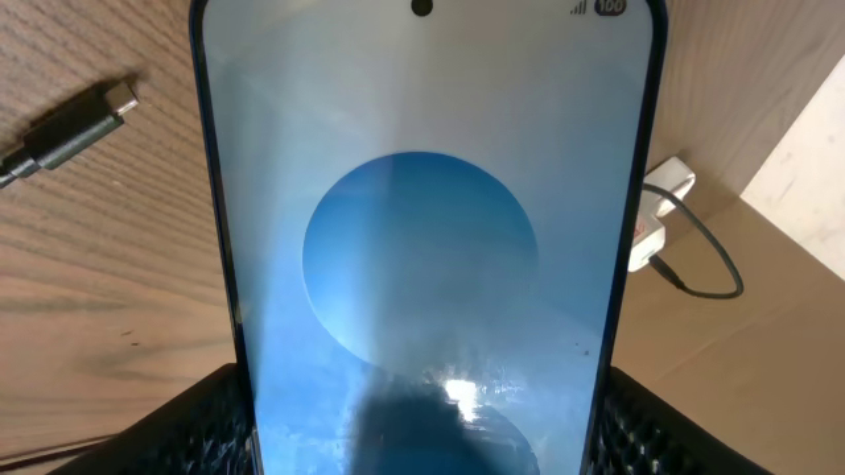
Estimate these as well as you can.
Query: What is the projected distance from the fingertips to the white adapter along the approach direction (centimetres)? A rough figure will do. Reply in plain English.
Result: Along where the gripper points, the separation between its tips and the white adapter is 31 cm.
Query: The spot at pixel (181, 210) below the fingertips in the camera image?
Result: No.
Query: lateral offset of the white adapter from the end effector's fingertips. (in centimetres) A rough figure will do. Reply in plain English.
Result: With respect to the gripper tips, the lateral displacement of the white adapter is 23 cm right.
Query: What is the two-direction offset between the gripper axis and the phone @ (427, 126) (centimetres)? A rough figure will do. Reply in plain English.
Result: Aligning the claw with the phone in the gripper's frame takes 0 cm right and 6 cm up.
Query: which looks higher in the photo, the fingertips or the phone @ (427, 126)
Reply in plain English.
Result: In the photo, the phone @ (427, 126) appears higher than the fingertips.
